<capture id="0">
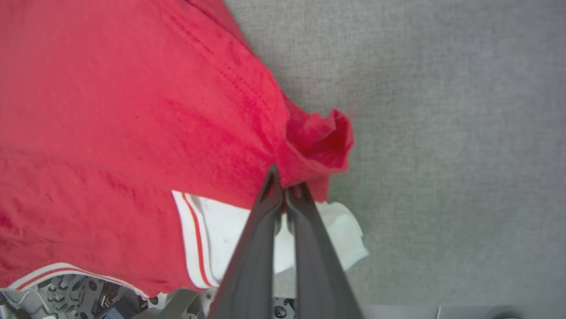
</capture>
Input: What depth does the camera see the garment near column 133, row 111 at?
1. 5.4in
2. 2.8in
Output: 1. 5.4in
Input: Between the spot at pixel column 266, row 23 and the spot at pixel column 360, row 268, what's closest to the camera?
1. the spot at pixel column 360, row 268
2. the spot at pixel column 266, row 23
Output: 2. the spot at pixel column 266, row 23
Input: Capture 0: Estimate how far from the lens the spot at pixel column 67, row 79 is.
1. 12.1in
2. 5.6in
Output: 2. 5.6in
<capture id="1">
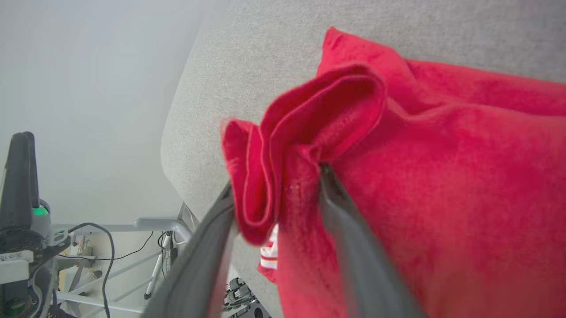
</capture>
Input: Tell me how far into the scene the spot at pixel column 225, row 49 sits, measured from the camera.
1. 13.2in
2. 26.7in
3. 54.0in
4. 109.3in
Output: 1. 13.2in
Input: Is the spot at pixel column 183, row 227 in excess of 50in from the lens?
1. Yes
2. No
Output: 2. No
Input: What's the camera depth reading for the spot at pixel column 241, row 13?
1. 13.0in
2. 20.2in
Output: 1. 13.0in
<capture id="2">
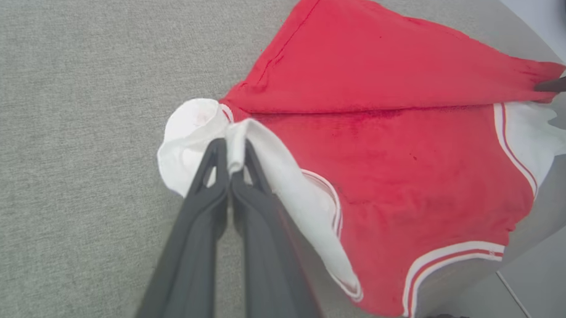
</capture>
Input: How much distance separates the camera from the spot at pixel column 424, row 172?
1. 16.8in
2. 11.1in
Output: 2. 11.1in
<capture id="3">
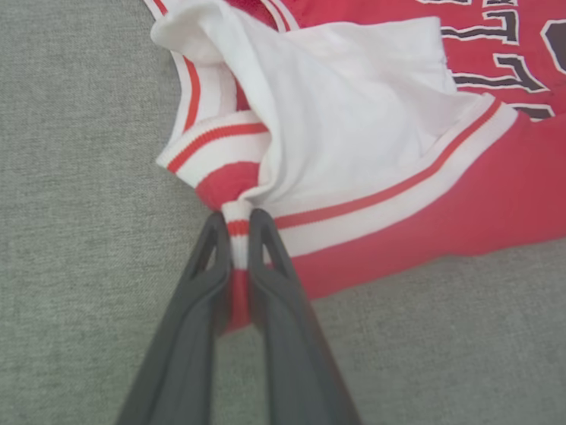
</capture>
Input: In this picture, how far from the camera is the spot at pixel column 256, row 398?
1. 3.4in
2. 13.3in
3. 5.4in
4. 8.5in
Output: 3. 5.4in
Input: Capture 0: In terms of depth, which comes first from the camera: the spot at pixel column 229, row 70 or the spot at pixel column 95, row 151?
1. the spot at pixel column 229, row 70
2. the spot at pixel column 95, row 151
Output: 1. the spot at pixel column 229, row 70
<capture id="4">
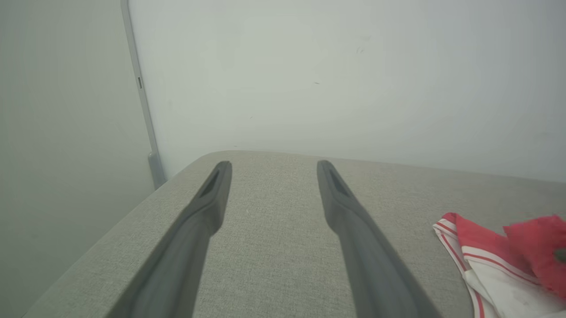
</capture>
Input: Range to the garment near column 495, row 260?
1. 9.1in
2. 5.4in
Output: 1. 9.1in
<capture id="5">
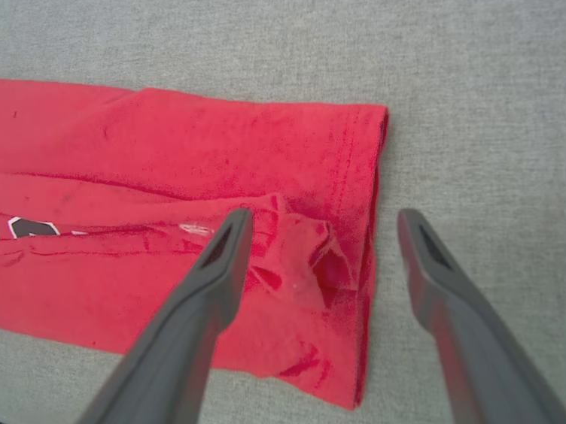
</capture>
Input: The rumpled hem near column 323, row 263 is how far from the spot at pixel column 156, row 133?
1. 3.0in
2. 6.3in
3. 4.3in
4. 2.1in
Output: 3. 4.3in
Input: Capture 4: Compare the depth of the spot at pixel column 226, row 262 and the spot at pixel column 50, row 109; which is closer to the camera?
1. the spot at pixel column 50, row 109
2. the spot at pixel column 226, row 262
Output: 2. the spot at pixel column 226, row 262
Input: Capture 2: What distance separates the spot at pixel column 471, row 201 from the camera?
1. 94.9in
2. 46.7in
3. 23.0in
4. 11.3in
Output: 4. 11.3in
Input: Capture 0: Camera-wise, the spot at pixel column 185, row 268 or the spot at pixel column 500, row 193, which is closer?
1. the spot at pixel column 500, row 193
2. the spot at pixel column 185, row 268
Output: 1. the spot at pixel column 500, row 193
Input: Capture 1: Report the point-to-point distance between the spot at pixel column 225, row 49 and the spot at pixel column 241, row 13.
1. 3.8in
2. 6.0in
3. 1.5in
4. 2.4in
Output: 4. 2.4in
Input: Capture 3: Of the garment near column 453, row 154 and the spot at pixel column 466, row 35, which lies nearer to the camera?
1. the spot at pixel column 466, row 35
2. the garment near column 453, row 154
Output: 2. the garment near column 453, row 154
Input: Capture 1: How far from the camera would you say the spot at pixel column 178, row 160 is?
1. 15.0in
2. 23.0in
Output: 1. 15.0in
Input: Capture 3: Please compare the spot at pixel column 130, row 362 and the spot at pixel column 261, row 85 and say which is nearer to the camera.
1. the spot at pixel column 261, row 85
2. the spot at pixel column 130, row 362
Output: 1. the spot at pixel column 261, row 85
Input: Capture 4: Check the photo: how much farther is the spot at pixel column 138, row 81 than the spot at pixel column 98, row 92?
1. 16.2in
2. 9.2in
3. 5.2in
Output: 3. 5.2in
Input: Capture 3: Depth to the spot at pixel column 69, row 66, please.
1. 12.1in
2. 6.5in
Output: 2. 6.5in
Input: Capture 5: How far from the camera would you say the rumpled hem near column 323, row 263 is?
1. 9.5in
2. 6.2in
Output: 2. 6.2in
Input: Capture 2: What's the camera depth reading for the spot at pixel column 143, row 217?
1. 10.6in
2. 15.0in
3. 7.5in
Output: 3. 7.5in
